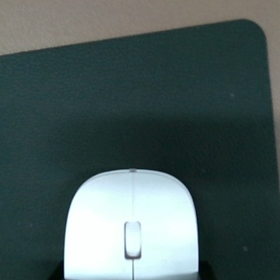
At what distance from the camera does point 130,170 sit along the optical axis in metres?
0.141

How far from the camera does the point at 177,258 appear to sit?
0.134 meters

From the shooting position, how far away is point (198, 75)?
0.146 metres

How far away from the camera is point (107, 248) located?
133mm

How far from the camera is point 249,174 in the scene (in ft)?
0.484

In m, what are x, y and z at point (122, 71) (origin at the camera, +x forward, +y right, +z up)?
(0.146, -0.007, 0.030)

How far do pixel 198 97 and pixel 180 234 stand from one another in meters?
0.061

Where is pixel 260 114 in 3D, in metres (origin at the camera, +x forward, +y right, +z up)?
(0.146, 0.054, 0.011)

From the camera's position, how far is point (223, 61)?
14.5cm

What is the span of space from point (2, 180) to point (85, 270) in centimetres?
5.6

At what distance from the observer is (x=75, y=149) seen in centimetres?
14.8

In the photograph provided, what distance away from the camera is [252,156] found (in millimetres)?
147

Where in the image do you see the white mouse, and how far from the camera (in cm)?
(133,238), 13.3 cm

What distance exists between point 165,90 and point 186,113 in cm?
1.4

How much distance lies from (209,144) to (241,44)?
0.152 ft
